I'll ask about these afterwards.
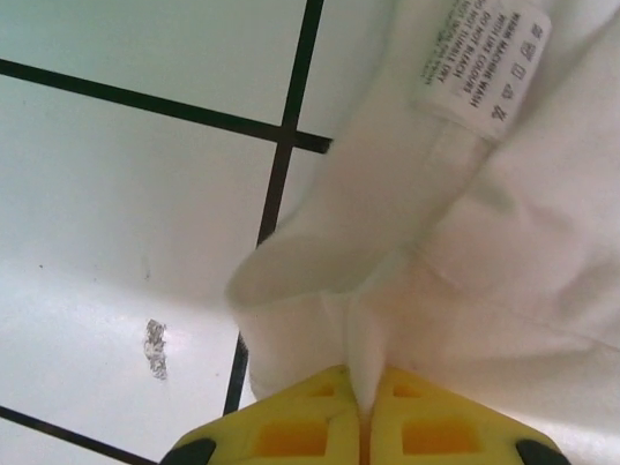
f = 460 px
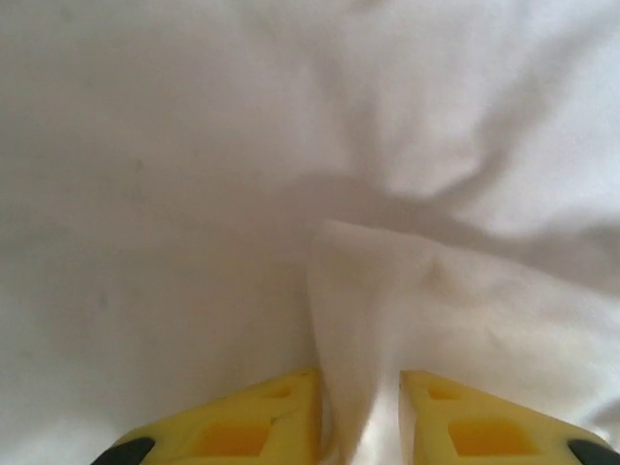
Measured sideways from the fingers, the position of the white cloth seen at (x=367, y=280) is 0.2 cm right.
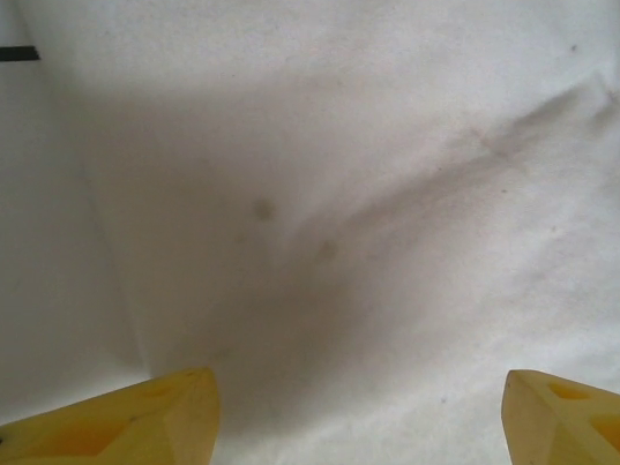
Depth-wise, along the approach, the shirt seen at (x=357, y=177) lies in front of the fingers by 6.5 cm.
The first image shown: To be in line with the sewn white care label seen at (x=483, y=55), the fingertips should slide 2.6 cm right.
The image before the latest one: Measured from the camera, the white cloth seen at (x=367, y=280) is 11.4 cm away.
